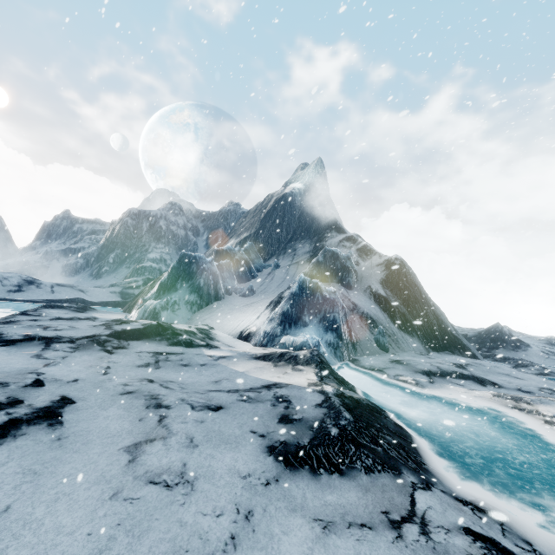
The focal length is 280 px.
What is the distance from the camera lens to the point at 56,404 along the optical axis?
7250mm

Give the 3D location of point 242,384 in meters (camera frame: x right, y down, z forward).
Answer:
(-1.35, 4.13, 10.70)

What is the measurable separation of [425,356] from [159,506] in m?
22.8

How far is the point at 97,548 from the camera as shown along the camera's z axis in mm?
3672

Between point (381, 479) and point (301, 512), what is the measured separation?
2.13m

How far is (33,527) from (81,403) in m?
4.33

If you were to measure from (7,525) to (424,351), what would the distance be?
90.4 ft

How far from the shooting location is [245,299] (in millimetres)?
29891

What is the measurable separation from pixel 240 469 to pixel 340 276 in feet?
87.3

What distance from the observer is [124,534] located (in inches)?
154

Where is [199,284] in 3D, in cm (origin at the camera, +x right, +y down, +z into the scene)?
(-800, 76, 2859)

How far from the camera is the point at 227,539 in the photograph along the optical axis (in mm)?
4035

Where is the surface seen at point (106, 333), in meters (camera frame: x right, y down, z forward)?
(-8.74, 2.85, 14.16)

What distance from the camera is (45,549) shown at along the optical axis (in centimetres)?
356

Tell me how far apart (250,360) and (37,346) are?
9.29 meters

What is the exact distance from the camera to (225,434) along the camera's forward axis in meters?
6.80

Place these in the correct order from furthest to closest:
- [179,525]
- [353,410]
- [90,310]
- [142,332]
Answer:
[90,310]
[142,332]
[353,410]
[179,525]

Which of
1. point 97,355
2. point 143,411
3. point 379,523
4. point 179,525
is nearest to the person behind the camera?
point 179,525

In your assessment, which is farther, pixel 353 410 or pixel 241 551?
pixel 353 410

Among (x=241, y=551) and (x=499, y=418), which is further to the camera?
(x=499, y=418)

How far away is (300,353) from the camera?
1455cm

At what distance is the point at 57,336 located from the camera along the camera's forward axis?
13094mm

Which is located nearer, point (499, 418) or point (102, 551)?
point (102, 551)
